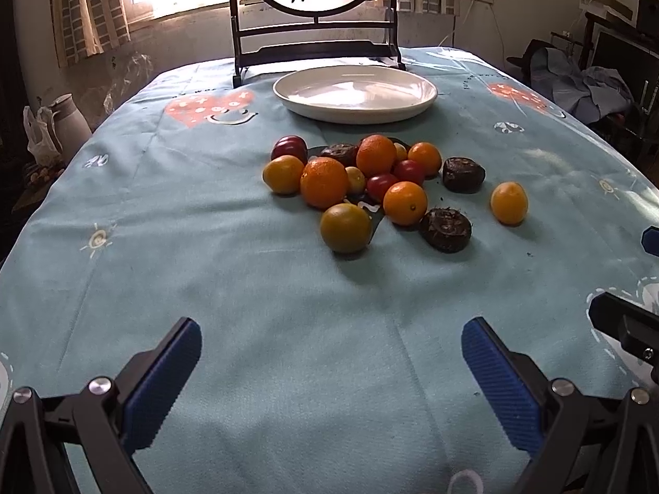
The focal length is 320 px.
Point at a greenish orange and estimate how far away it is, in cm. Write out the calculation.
Pixel: (345, 228)
Opposite edges: (320, 229), (371, 229)
Apparent size = 371 - 320 = 51 px
Real size ~ 3.9 cm
Depth = focal length * real size / apparent size = 320 * 3.9 / 51 = 24.5 cm
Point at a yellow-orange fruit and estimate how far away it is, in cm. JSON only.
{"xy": [508, 203], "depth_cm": 26.0}
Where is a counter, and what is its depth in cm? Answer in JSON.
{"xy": [235, 314], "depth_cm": 20.8}
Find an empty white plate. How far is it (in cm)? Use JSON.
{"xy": [356, 94], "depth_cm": 50.3}
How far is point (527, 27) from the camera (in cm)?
112.0
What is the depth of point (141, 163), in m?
0.35
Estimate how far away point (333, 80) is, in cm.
55.1
